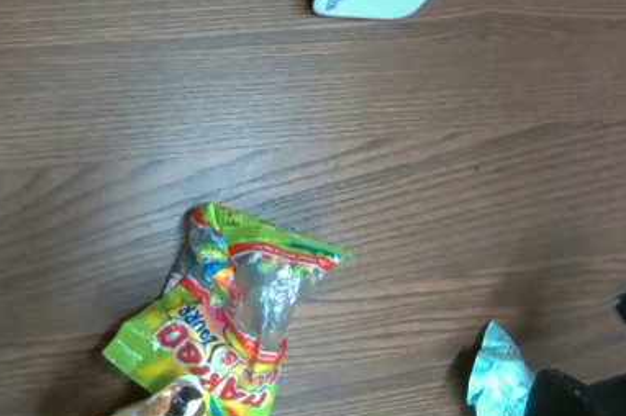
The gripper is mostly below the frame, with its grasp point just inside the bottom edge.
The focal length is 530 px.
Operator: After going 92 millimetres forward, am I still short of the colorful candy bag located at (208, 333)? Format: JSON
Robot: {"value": true}
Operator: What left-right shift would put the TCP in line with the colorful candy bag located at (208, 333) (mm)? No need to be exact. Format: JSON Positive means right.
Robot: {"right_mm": -21}
